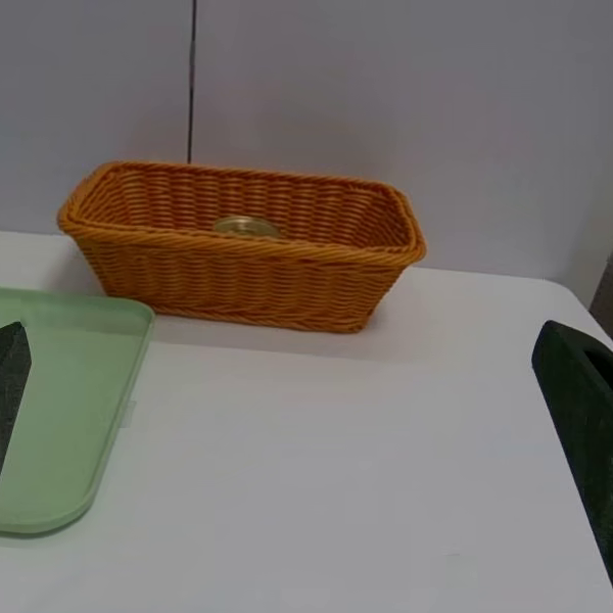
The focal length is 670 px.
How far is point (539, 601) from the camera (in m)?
0.34
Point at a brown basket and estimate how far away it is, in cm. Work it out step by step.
Pixel: (304, 279)
Edge pixels: (66, 232), (414, 261)
Size in the image = sqrt((414 - 66)^2 + (261 - 232)^2) = 349 px
Physical size: about 26.4 cm
Depth = focal length * physical size / size in the image = 670 * 26.4 / 349 = 50.7 cm
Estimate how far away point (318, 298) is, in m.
0.54
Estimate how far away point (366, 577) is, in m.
0.34
